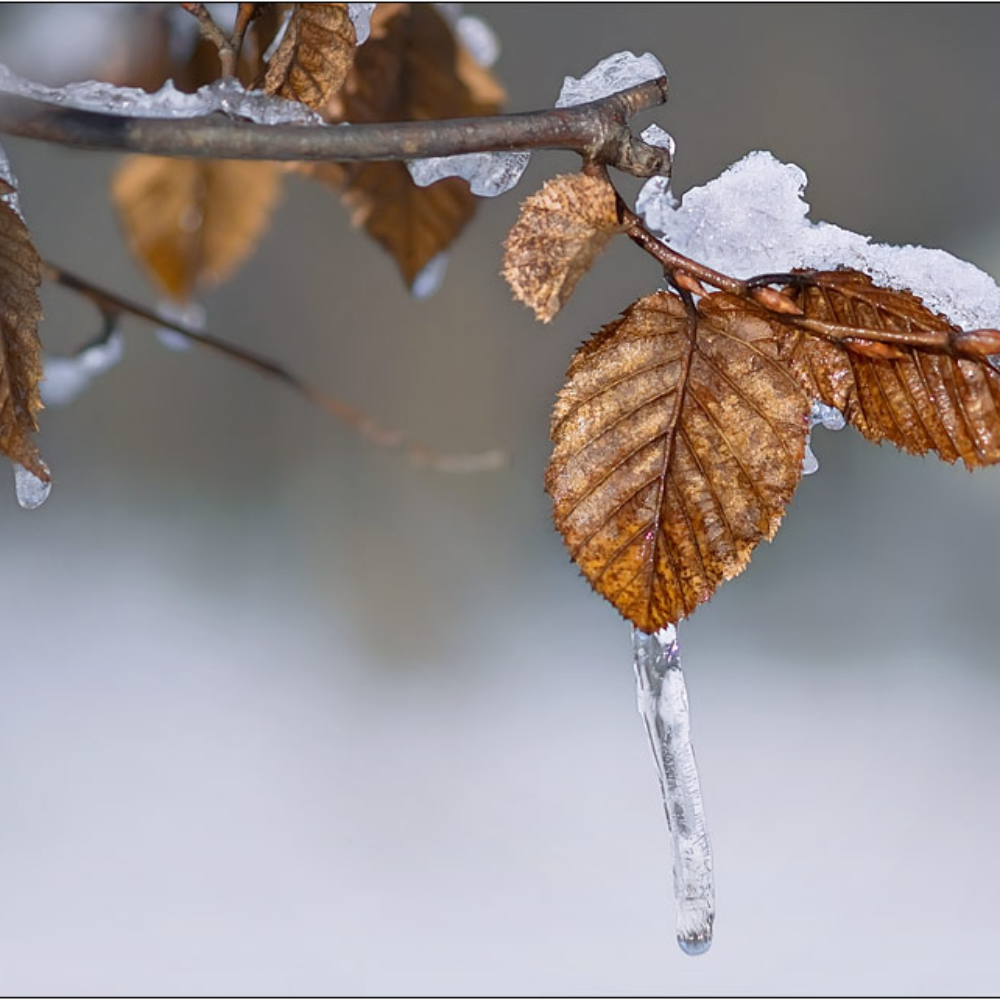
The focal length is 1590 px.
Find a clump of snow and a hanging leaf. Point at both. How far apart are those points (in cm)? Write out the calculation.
Clump of snow: pixel (792, 239), depth ≈ 24.9 cm
Hanging leaf: pixel (675, 452), depth ≈ 23.7 cm
Offset across the image ≈ 3.9 cm
Depth offset = 24.9 − 23.7 = 1.2 cm
Total distance = √(offset across the image² + depth offset²) = √(3.9² + 1.2²) = 4.1 cm
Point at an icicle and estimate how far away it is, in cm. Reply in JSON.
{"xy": [678, 781], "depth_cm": 29.5}
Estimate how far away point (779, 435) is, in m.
0.235
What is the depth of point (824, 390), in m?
0.237
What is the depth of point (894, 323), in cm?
23.5
